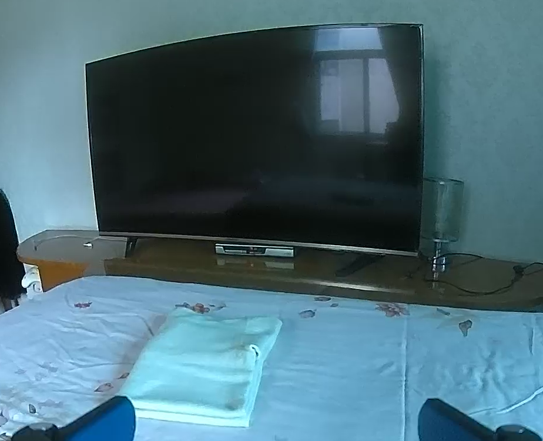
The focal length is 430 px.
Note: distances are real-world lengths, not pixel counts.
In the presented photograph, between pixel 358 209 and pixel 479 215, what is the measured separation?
46.4 centimetres

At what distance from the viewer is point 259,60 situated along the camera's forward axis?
1264mm

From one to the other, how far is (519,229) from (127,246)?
4.658 ft

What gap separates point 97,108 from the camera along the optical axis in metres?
1.49

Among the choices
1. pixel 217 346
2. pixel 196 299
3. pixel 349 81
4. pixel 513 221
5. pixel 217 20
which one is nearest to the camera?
pixel 217 346

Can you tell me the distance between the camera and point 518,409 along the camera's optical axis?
0.47 metres

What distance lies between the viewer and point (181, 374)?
573mm

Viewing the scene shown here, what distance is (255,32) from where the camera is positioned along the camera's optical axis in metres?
1.25

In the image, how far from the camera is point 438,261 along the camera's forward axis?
4.346ft

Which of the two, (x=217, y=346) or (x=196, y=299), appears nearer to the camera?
(x=217, y=346)

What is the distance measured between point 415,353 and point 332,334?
0.15 meters

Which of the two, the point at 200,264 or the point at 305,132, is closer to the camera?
the point at 305,132

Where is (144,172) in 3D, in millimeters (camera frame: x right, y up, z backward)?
(-445, 178, -1482)

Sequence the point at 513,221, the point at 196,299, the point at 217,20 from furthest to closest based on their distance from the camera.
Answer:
the point at 217,20 → the point at 513,221 → the point at 196,299

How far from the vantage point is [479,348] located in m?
0.64

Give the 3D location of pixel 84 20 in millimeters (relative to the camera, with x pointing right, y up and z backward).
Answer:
(-850, 967, -1737)

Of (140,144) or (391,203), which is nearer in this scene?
(391,203)

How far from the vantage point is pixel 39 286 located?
5.630 feet

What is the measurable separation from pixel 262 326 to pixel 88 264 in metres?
1.00

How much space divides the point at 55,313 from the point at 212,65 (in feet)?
2.92

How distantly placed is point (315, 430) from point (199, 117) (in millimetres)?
1114

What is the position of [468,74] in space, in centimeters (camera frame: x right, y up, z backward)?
(64.6, 51.2, -129.0)

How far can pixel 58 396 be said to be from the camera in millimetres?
519
